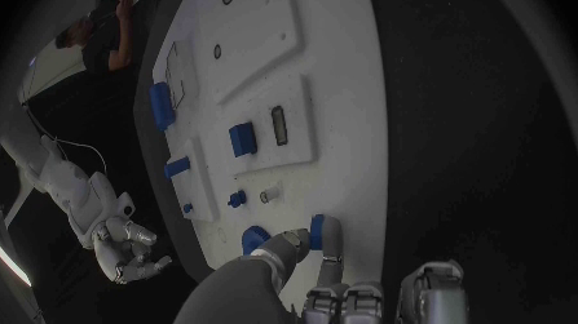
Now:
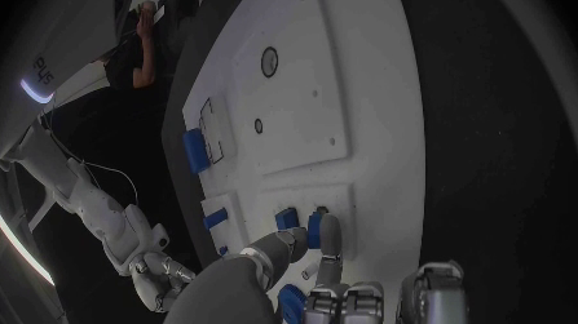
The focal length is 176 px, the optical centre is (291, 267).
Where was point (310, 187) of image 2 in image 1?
[264, 92]
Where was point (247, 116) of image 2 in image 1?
[208, 47]
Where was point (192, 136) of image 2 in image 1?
[158, 89]
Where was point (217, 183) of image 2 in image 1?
[181, 134]
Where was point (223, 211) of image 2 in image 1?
[185, 159]
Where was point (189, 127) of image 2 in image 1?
[156, 82]
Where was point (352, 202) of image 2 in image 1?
[307, 93]
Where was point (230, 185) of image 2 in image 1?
[193, 131]
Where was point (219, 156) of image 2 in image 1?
[180, 97]
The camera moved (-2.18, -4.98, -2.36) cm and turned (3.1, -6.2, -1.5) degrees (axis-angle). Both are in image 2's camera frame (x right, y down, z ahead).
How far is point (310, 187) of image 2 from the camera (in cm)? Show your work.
Match in image 1: (264, 92)
Lens distortion: too large to triangulate
Depth by eye ≈ 14.1 cm
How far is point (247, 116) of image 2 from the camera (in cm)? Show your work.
Match in image 1: (208, 47)
Lens distortion: too large to triangulate
Depth by eye ≈ 15.5 cm
